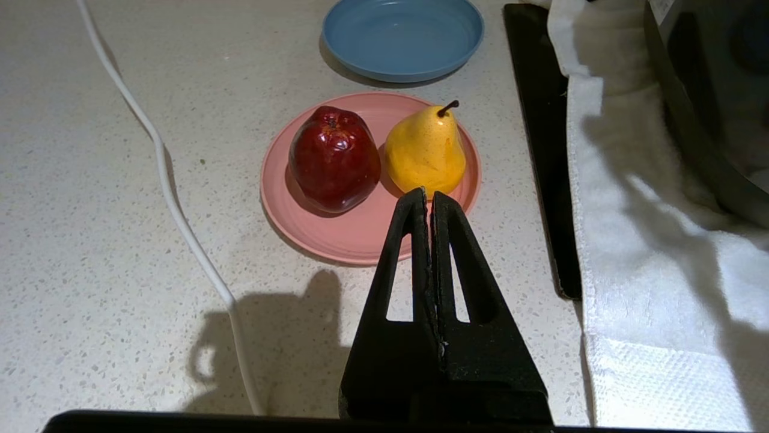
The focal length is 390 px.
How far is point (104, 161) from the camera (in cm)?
34.6
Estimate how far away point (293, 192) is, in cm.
32.1
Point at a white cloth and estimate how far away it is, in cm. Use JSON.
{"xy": [674, 259], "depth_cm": 29.9}
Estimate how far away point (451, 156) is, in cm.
28.7
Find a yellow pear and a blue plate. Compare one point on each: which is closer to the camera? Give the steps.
Yellow pear: pixel (425, 163), depth: about 28.5 cm
Blue plate: pixel (401, 41), depth: about 45.3 cm
Compare the depths: 28.5 < 45.3
Closer to the camera: yellow pear
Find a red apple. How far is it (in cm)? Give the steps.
Location: (334, 164)
Edges: (310, 117), (360, 203)
Size in the image = sqrt((360 - 310)^2 + (203 - 117)^2) = 99 px
Actual size: about 7.2 cm
Distance = focal length * actual size / size in the image = 390 * 7.2 / 99 = 28.4 cm
